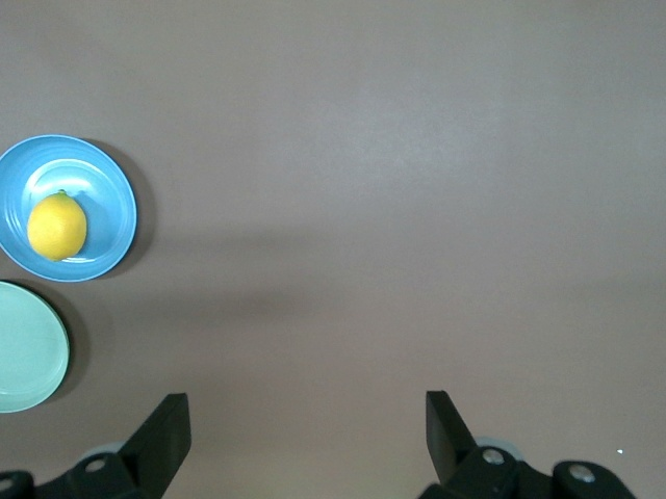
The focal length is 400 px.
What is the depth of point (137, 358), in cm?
59.5
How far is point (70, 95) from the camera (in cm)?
53.5
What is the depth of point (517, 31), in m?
0.528
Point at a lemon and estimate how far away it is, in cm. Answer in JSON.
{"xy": [56, 222], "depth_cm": 50.5}
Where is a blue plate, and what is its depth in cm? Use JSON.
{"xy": [43, 165], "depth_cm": 54.1}
